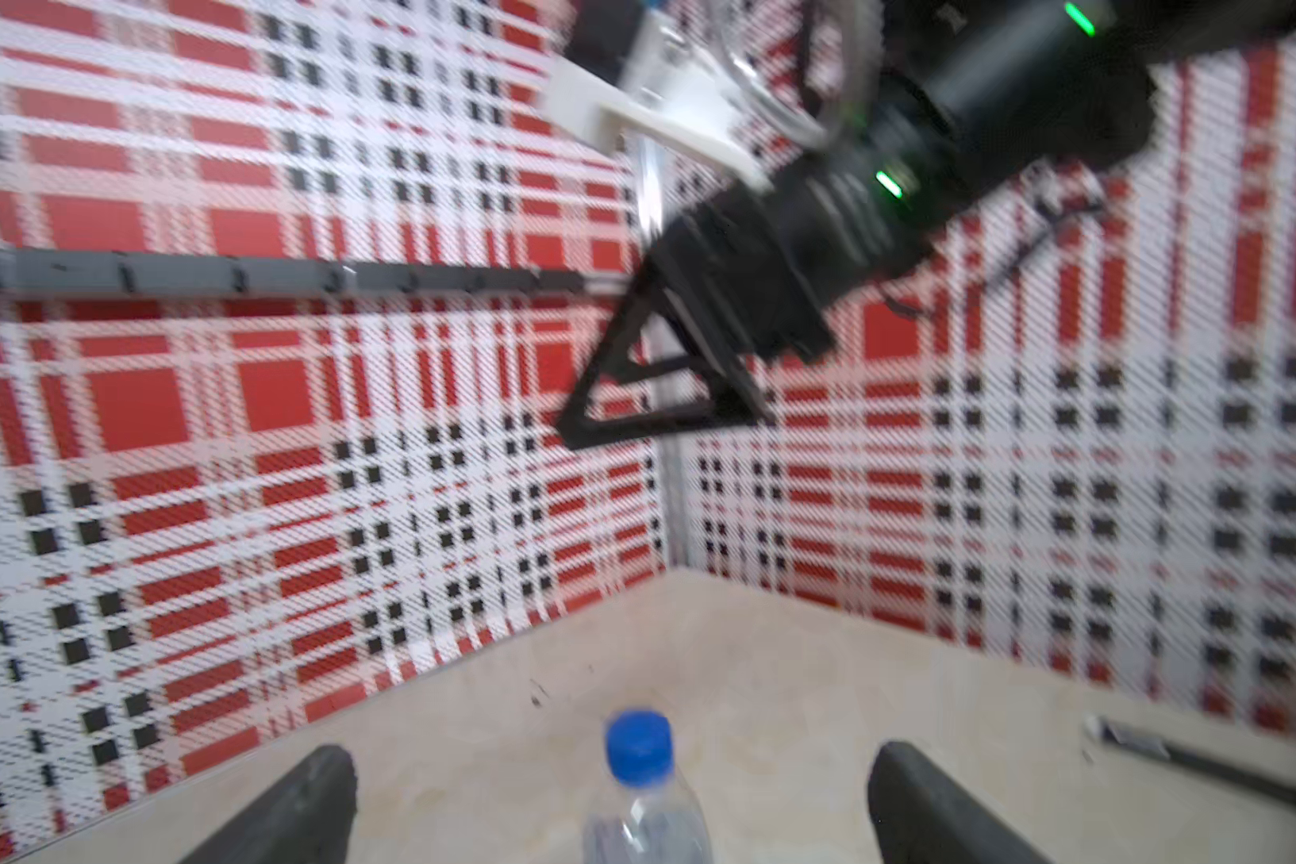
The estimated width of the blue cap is 0.031 m.
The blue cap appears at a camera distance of 0.248 m.
